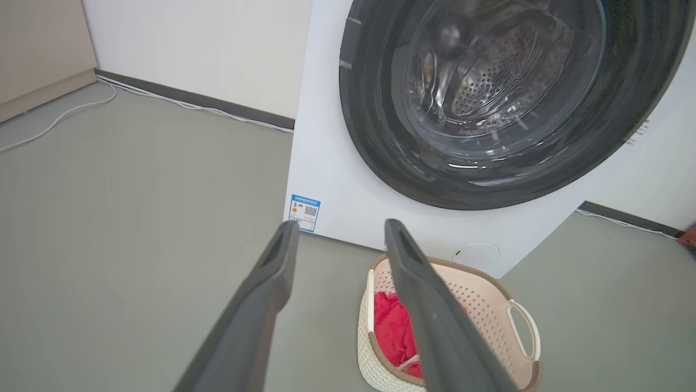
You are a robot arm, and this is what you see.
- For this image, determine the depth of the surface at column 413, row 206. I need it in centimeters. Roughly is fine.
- 60 cm
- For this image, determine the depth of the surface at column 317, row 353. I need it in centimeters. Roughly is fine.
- 50 cm
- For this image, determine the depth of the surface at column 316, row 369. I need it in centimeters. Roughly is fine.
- 48 cm
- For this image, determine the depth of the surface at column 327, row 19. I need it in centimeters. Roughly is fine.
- 40 cm
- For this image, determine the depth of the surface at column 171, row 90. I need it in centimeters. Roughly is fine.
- 107 cm
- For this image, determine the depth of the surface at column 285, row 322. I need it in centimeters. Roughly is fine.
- 53 cm
